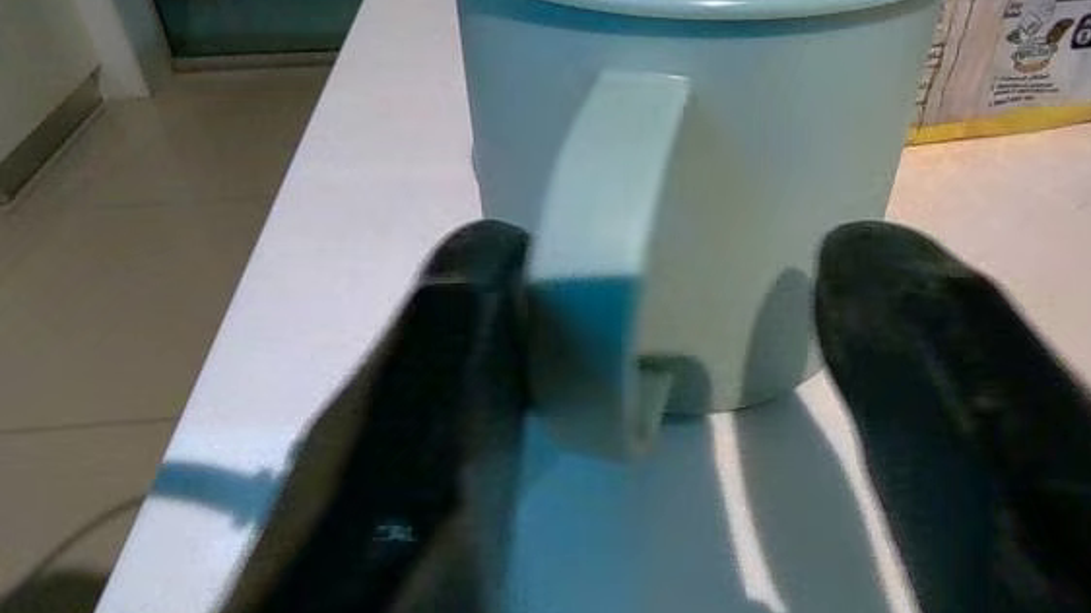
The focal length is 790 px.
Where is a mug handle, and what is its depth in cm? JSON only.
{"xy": [602, 394], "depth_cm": 8.9}
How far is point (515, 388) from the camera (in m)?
0.084
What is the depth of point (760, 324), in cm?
12.5
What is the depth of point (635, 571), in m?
0.113
